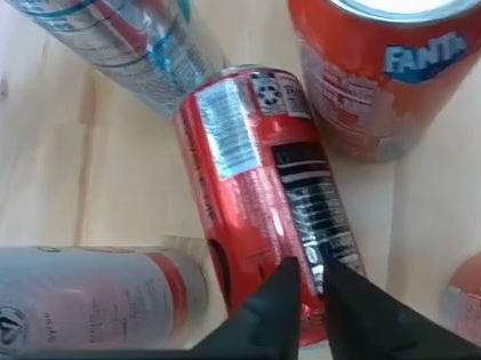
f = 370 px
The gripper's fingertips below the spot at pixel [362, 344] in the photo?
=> no
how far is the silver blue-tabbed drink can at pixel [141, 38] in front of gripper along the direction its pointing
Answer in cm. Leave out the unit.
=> 5.7
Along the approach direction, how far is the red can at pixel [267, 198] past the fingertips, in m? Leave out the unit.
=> 0.040
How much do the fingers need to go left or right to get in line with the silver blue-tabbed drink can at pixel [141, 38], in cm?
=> left: 6.2
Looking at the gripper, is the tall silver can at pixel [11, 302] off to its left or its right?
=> left
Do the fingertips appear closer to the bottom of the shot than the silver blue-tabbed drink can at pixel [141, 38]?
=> yes
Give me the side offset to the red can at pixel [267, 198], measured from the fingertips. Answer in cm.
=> left: 1.4
